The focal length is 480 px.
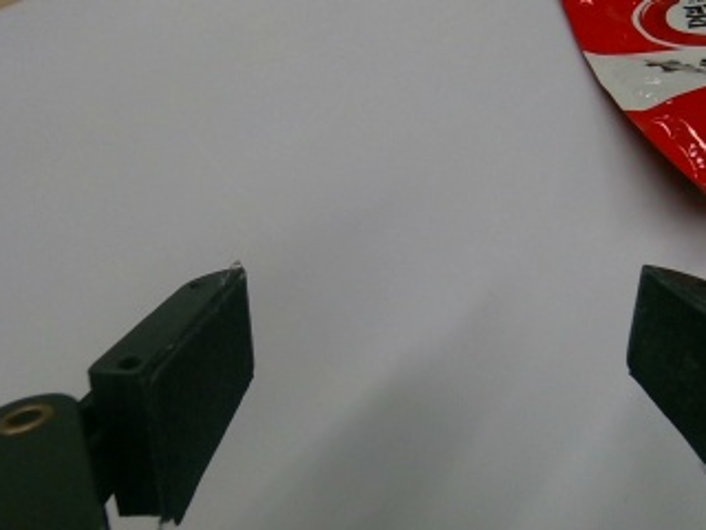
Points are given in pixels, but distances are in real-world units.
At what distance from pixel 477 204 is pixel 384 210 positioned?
3.7cm

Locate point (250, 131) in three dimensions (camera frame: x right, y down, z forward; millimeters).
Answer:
(-48, -63, 229)

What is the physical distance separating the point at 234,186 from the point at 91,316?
0.243 feet

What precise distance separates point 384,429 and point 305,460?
0.024 m

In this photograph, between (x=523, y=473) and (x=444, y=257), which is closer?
(x=523, y=473)

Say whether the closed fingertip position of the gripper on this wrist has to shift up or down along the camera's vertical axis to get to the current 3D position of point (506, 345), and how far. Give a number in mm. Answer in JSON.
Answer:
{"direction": "down", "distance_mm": 18}

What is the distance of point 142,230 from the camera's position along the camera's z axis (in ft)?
0.654

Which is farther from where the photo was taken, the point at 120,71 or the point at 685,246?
the point at 120,71

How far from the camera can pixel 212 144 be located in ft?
0.744

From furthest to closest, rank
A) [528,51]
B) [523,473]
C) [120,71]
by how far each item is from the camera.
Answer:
[120,71] → [528,51] → [523,473]

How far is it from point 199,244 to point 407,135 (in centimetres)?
10.0

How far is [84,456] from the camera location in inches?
2.27

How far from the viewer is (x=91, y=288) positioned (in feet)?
0.608

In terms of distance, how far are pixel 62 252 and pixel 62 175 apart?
0.048m

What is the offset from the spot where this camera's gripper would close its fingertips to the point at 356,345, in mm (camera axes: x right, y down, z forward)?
(-17, 19, 45)

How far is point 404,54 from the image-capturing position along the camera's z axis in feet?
0.830

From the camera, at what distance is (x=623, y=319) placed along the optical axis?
150mm

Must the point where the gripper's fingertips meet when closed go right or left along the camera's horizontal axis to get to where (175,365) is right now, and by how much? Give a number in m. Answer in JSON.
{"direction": "left", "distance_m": 0.044}

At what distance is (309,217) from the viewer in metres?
0.193

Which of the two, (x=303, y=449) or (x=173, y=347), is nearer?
(x=173, y=347)

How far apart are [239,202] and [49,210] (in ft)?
0.271

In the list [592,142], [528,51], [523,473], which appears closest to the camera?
[523,473]

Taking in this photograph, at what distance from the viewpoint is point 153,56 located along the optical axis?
10.94 inches

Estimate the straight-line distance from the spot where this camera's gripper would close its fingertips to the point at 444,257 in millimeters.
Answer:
64

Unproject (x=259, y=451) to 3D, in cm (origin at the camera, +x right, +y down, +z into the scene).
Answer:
(-2.7, 5.4, 14.2)

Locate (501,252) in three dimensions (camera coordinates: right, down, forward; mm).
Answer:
(54, -4, 171)

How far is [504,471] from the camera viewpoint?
0.129 meters
